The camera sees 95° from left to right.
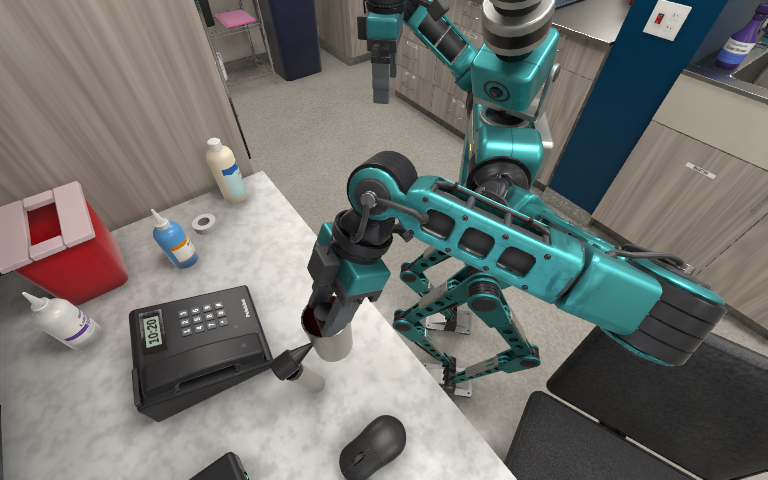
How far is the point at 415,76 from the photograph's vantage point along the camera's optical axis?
2657 mm

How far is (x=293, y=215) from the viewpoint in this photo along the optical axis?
0.893 m

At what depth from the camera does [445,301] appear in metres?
1.081

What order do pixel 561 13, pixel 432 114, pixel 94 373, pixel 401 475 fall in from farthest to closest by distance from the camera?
pixel 432 114 > pixel 561 13 > pixel 94 373 > pixel 401 475

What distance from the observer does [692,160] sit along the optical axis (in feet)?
4.840

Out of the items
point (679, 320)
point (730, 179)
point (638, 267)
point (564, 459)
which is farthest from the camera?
point (730, 179)

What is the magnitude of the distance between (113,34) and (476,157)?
0.706 m

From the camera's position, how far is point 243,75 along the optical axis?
331.7 cm

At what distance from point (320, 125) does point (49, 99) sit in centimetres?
220.7

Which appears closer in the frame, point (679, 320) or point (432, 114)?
point (679, 320)

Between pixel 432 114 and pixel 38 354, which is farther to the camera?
pixel 432 114

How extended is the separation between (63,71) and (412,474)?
0.916 meters

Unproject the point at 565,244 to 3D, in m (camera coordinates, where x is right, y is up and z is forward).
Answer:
(0.166, -0.004, 0.327)

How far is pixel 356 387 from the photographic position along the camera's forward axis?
24.46 inches

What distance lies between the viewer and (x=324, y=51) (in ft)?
12.029

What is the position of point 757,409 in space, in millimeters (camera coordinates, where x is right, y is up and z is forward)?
(709, -322, 677)

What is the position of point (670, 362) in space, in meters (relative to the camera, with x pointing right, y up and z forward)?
(0.258, -0.110, 0.321)

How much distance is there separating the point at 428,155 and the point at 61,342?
2213mm

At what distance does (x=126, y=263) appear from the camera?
795mm

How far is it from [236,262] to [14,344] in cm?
41.4

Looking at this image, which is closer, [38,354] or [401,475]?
[401,475]

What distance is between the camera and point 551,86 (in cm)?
63.9

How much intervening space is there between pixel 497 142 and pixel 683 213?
148.8 centimetres
